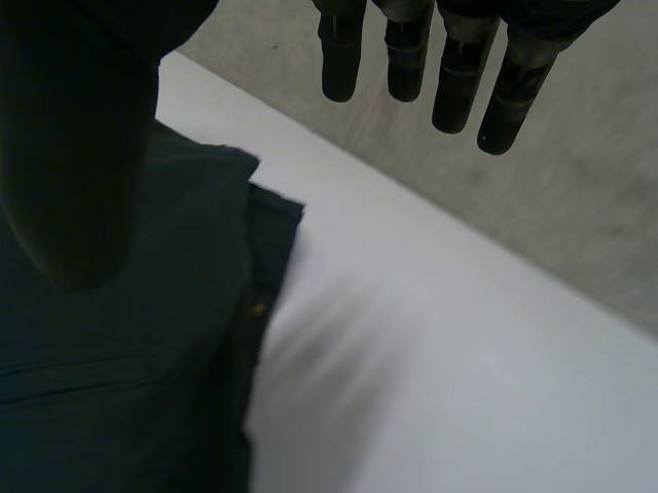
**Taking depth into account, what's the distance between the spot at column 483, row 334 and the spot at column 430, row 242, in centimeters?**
roughly 17.2 centimeters

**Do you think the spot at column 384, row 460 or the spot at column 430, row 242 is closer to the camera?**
the spot at column 384, row 460

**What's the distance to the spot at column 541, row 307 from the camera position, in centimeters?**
roughly 51.6 centimeters

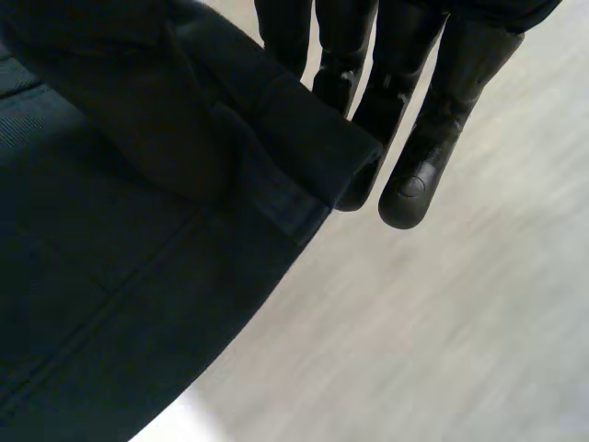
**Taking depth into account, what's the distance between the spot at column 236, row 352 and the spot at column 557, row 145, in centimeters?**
roughly 56.5 centimeters

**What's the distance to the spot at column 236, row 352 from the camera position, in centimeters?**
roughly 58.8 centimeters

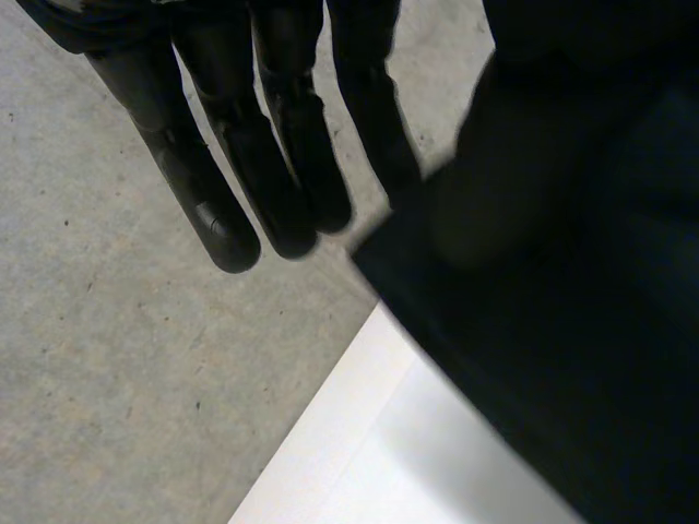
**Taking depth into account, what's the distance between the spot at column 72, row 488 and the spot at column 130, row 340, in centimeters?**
roughly 14.8 centimeters

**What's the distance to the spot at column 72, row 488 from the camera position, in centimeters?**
roughly 40.9 centimeters

